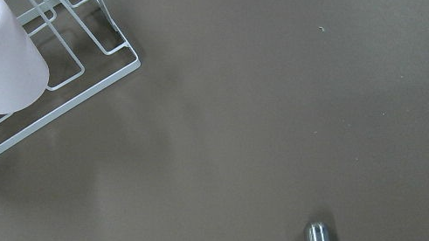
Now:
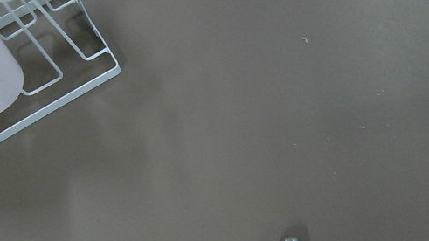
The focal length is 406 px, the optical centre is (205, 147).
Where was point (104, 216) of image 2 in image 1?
[130, 206]
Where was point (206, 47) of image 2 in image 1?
[224, 38]
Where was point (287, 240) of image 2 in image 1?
[314, 225]
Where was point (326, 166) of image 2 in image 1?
[348, 152]
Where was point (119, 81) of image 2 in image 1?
[139, 74]
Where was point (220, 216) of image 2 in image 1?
[245, 203]
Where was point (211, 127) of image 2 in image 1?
[233, 116]
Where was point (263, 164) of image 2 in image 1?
[285, 152]
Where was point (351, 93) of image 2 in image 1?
[370, 80]
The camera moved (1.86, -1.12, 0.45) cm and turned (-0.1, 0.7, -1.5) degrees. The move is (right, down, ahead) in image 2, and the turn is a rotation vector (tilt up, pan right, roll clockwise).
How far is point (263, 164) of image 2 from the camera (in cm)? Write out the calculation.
In image 1: (285, 152)
Lens distortion: small
Corrected for the turn = (285, 152) rotated by (0.1, -0.7, 1.5) degrees = (280, 153)
Disparity in x = 280 - 263 = 17 px
Pixels from centre = 280 - 205 = 75 px
Depth = (focal length × move right - pixels from centre × move ahead) / disparity = (406 × 1.86 - 75 × 0.45) / 17 = (755.16 - 33.75) / 17 = 721.41 / 17 = 42.4 cm
